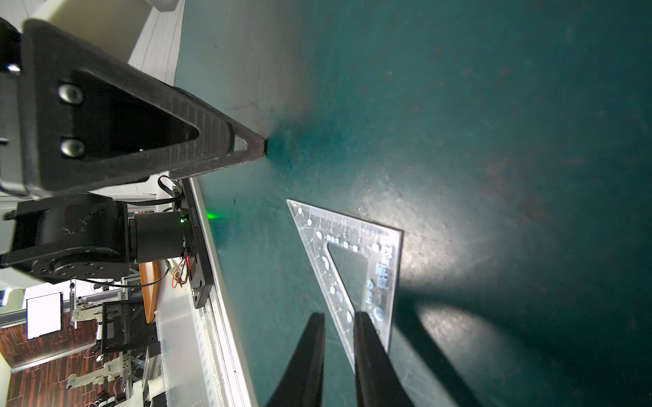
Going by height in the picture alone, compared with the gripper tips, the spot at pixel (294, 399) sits lower.
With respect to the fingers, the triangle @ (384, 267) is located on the right.
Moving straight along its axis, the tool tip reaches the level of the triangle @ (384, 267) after 8 millimeters.
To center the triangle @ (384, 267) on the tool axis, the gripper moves 21 millimeters right and 24 millimeters up.
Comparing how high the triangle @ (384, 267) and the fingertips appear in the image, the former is higher.
